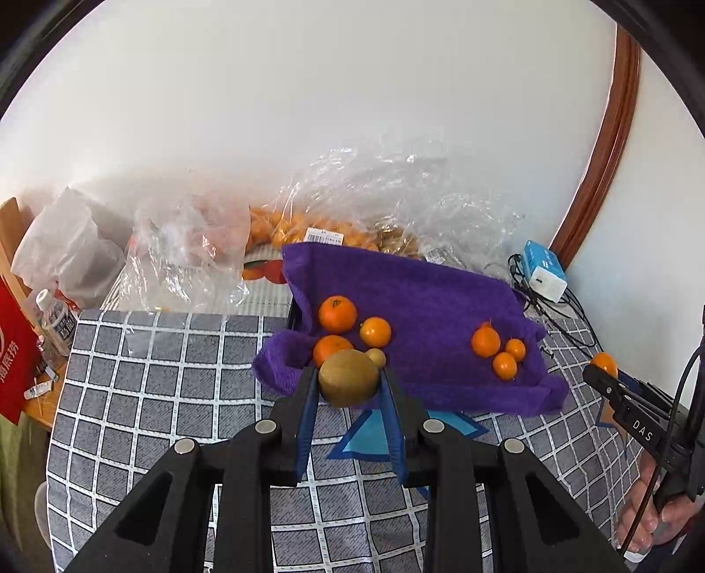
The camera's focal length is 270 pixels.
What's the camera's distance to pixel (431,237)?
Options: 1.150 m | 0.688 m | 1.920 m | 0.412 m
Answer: 0.412 m
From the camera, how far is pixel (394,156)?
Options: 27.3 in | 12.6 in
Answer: 12.6 in
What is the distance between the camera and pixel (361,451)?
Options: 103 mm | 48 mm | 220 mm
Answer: 220 mm
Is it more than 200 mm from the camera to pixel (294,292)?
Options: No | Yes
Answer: Yes
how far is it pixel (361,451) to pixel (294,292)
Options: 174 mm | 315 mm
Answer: 174 mm
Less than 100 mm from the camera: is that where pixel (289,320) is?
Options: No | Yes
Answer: No
